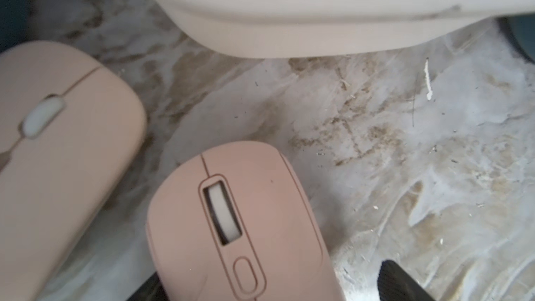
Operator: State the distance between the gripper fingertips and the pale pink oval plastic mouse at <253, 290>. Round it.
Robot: 0.03m
